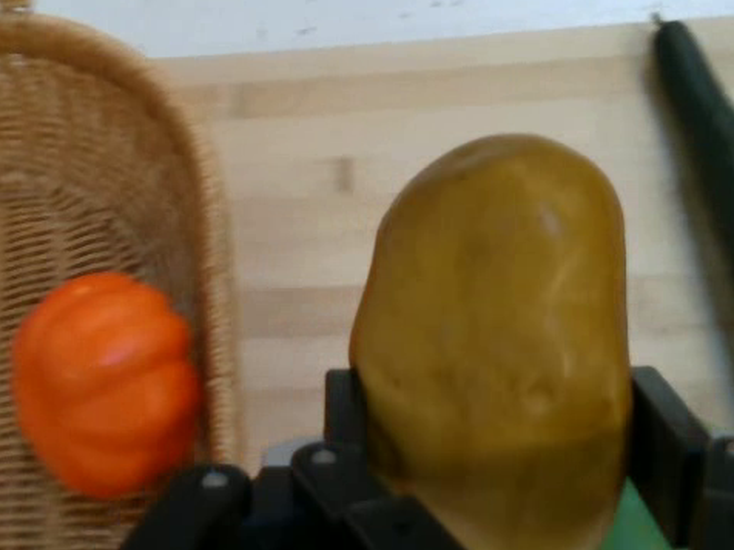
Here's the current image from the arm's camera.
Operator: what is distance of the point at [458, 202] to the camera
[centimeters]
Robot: About 16.8 cm.
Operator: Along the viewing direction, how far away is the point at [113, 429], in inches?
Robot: About 12.6 in.
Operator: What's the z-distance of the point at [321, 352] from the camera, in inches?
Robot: About 16.0 in.
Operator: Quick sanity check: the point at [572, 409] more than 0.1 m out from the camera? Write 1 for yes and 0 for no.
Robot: 1
